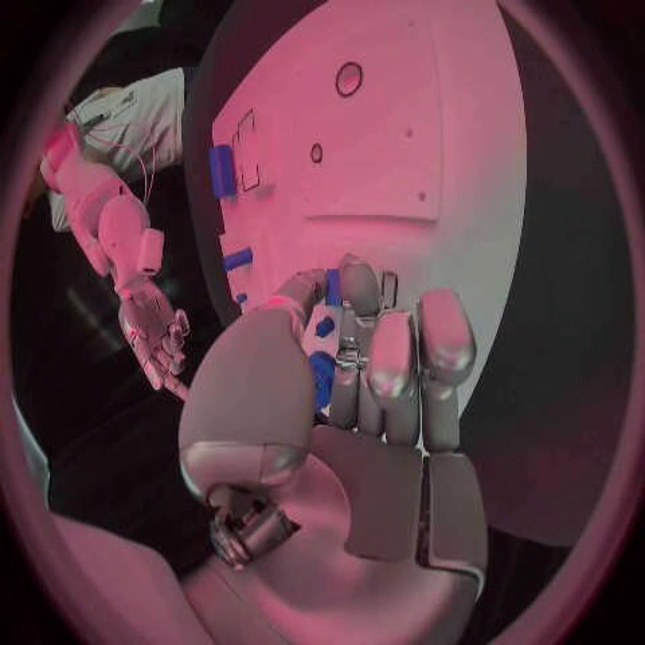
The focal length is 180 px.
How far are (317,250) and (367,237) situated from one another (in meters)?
0.051

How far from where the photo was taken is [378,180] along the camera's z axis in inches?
3.99

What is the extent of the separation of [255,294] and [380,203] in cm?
20.9

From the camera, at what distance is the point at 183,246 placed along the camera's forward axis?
0.624 m

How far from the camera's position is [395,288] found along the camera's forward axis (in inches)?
4.81

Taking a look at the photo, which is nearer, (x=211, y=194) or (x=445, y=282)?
(x=445, y=282)

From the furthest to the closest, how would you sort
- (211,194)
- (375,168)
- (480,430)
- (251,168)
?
(211,194) > (251,168) > (480,430) > (375,168)

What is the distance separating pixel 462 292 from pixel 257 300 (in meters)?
0.252

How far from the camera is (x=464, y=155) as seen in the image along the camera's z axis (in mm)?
66

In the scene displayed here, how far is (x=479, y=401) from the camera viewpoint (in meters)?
0.112

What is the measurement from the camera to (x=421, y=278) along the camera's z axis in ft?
0.360

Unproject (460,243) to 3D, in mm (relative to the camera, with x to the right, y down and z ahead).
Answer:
(79, -37, 86)

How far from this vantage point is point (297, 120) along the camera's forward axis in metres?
0.119

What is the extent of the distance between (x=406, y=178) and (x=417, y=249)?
0.037m

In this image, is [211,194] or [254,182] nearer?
[254,182]

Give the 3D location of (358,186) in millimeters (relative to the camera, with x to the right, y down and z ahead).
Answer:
(23, -75, 111)

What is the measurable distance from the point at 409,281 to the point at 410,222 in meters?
0.032

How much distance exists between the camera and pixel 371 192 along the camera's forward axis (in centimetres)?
10.7

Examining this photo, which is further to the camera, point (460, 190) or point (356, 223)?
point (356, 223)

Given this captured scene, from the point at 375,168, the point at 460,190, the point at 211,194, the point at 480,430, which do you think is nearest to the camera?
the point at 460,190

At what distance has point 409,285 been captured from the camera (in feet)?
0.383

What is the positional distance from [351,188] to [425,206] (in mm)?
52

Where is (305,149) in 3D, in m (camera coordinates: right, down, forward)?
(-0.016, -0.115, 0.125)
